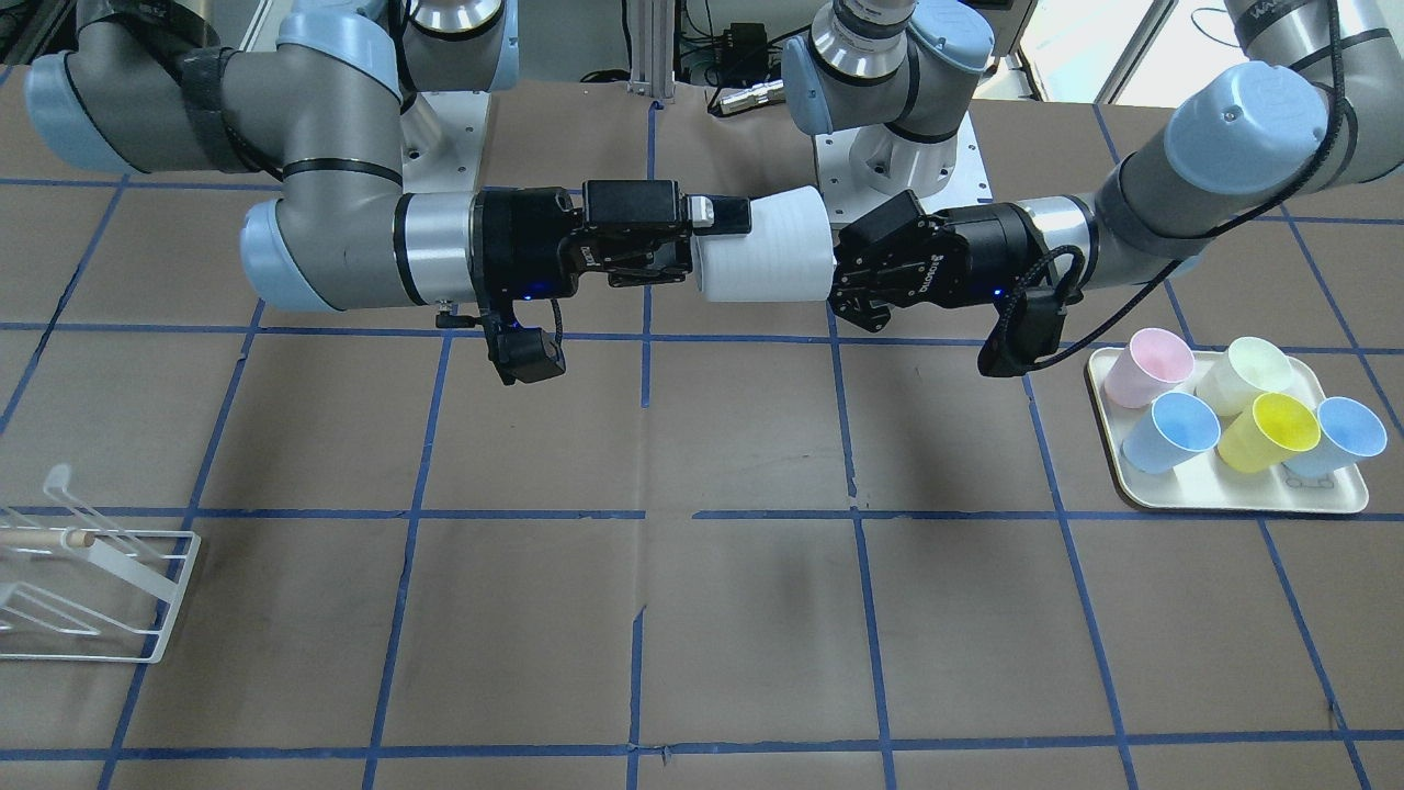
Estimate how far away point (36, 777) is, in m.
0.692
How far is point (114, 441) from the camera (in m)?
0.867
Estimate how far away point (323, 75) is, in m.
0.495
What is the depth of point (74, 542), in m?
0.634
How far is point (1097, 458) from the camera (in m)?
0.913
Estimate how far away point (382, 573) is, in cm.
80.5
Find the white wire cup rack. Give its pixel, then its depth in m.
(74, 588), 0.781 m
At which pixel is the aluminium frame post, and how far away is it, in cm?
(650, 22), 109.0 cm
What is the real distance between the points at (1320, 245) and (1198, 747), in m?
0.770
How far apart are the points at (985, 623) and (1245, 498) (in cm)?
36.4
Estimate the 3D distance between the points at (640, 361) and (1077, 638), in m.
0.579
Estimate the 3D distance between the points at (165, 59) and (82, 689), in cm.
60.9
